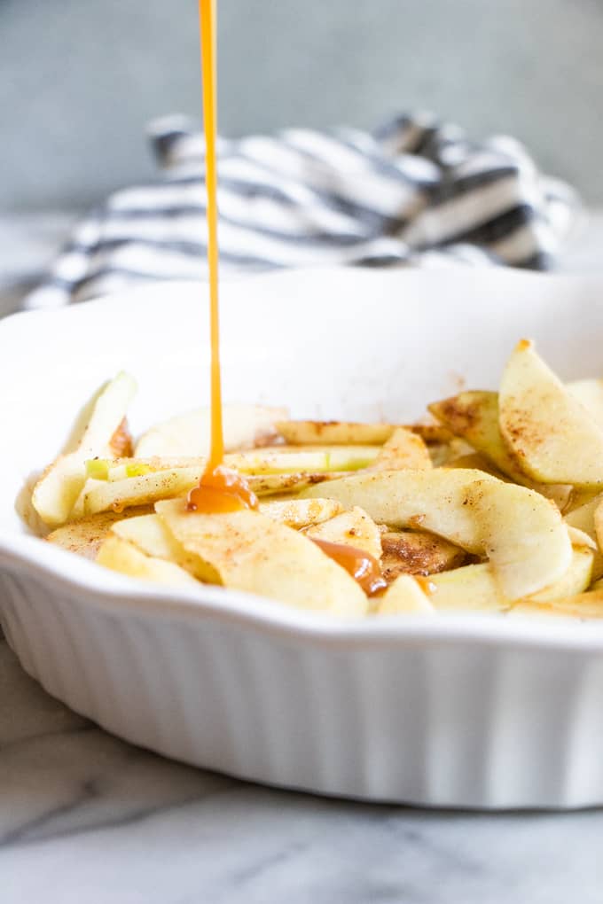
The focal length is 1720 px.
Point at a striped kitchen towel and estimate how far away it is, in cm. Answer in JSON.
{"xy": [319, 209], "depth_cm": 79.4}
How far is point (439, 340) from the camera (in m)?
0.602
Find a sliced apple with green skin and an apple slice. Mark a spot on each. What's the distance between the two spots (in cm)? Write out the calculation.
Sliced apple with green skin: pixel (243, 462), depth: about 48.4 cm
Apple slice: pixel (468, 518), depth: about 45.4 cm
Difference in the image plane: about 6.2 cm
Depth difference = 48.4 - 45.4 = 3.0 cm
Distance = sqrt(difference in the image plane^2 + depth difference^2) = sqrt(6.2^2 + 3.0^2) = 6.9 cm
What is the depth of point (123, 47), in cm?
89.9
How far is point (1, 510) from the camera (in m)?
0.470
